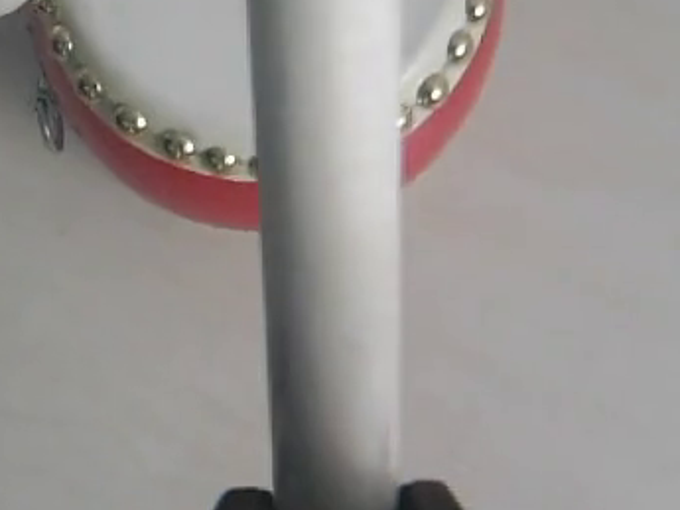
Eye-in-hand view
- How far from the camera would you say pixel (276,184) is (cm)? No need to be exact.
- ~10cm
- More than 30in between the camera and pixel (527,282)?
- no
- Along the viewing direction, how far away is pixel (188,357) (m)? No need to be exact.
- ~0.34m
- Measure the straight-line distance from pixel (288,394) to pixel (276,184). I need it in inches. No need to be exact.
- ~1in
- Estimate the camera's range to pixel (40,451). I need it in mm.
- ~334mm
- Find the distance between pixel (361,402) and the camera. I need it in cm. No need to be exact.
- ~10cm
